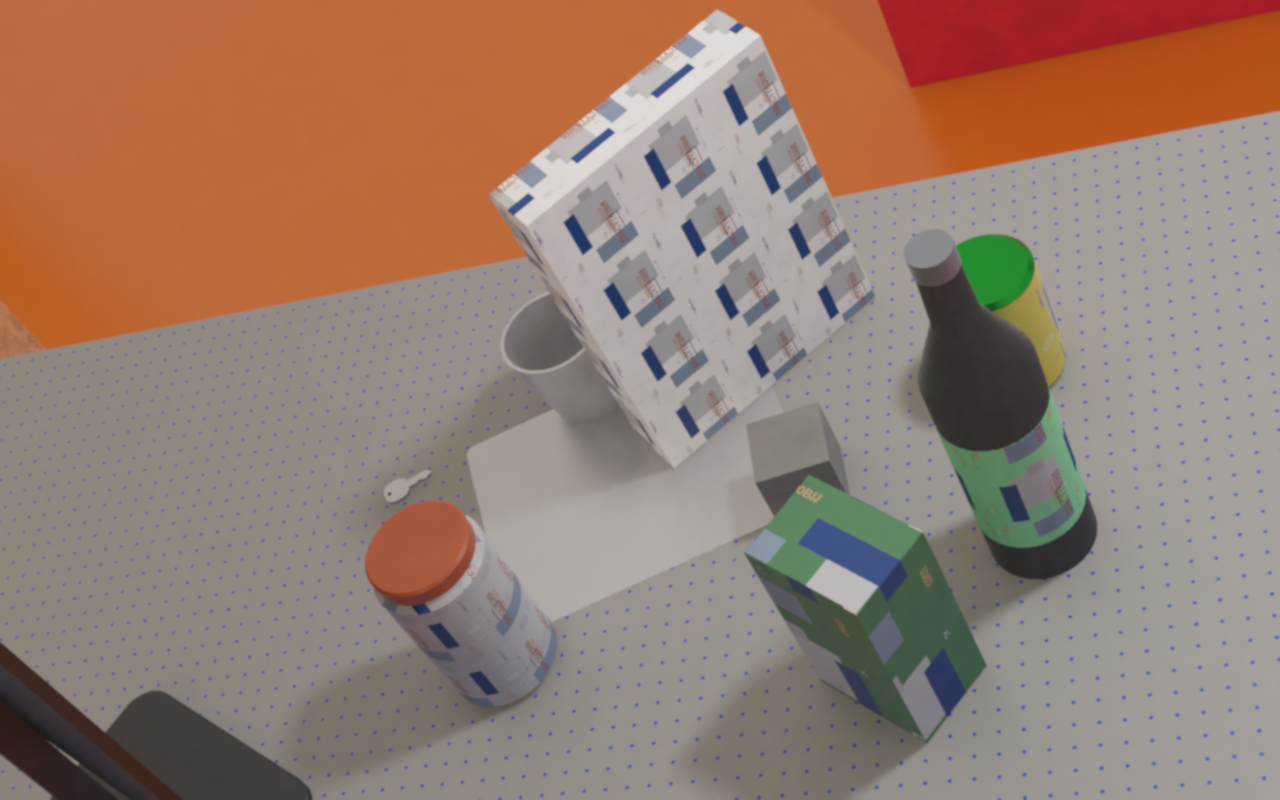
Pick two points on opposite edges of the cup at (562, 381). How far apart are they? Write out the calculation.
Real size ≈ 10.5 cm
Edge pixels: (518, 311), (587, 422)
Size in pixels = √((587 − 518)² + (422 − 311)²) = 131 px
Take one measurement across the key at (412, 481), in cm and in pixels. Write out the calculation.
Real size ≈ 4.2 cm
Edge pixels: (386, 497), (430, 471)
Size in pixels = √((430 − 386)² + (497 − 471)²) = 51 px
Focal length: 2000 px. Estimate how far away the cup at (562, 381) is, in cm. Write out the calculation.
Depth = focal length × real size / size in pixels = 2000 × 10.5 / 131 = 160.3 cm
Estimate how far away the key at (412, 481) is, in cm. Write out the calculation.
Depth = focal length × real size / size in pixels = 2000 × 4.2 / 51 = 164.7 cm
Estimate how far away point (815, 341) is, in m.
1.56
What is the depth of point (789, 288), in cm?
151.2
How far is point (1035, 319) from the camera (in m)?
1.40
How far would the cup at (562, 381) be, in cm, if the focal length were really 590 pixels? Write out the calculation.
Depth = focal length × real size / size in pixels = 590 × 10.5 / 131 = 47.3 cm
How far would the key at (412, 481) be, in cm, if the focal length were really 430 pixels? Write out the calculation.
Depth = focal length × real size / size in pixels = 430 × 4.2 / 51 = 35.4 cm
